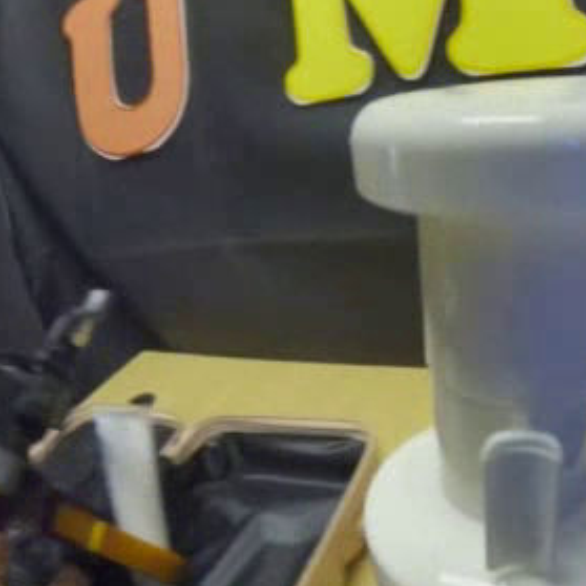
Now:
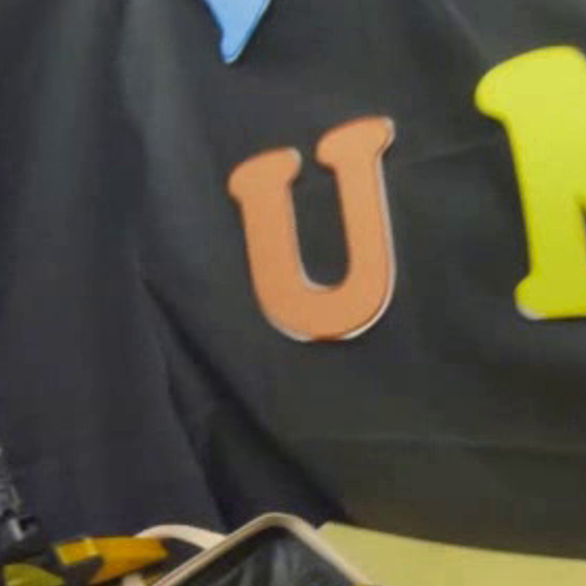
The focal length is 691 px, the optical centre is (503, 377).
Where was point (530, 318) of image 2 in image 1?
[297, 104]
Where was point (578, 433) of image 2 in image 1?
[357, 225]
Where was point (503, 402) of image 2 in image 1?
[287, 199]
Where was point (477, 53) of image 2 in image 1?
out of view
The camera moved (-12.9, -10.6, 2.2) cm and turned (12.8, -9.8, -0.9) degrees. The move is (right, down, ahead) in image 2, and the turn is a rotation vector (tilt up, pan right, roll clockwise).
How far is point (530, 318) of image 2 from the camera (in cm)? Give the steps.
Match in image 1: (297, 104)
Lens distortion: too large to triangulate
Depth by eye ~ 83.3 cm
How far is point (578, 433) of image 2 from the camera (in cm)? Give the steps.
Match in image 1: (357, 225)
Lens distortion: too large to triangulate
Depth by eye ~ 86.5 cm
